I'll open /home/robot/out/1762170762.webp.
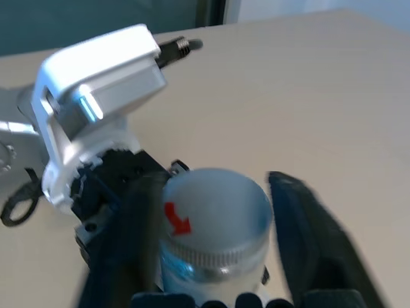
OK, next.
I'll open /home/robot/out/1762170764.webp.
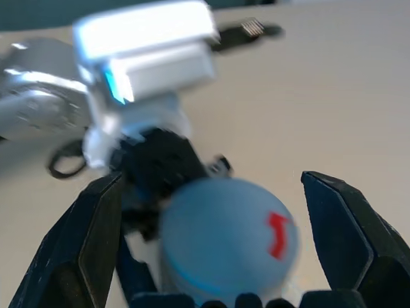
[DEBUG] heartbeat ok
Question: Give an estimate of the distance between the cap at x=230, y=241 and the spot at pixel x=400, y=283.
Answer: 2.0 inches or so.

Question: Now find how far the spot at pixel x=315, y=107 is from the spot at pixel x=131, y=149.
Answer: That's roughly 14.1 inches.

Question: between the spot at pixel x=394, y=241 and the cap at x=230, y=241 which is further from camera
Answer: The cap at x=230, y=241 is deeper.

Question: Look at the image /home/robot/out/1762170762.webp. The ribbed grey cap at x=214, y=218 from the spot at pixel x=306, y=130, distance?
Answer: That's roughly 15.0 inches.

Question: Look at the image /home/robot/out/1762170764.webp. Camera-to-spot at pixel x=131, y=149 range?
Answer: About 6.5 inches.

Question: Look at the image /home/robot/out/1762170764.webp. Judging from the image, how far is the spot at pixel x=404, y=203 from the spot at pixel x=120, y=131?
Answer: I get 12.6 inches.

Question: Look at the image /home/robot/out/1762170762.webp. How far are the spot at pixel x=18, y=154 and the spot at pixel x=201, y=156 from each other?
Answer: roughly 8.7 inches

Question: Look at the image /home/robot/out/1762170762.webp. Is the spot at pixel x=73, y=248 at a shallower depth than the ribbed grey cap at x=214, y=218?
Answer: No.

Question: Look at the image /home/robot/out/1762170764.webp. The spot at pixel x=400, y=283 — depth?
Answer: I'd say 2.9 inches.

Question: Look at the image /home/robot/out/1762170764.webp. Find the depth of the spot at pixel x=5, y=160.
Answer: Around 12.9 inches.

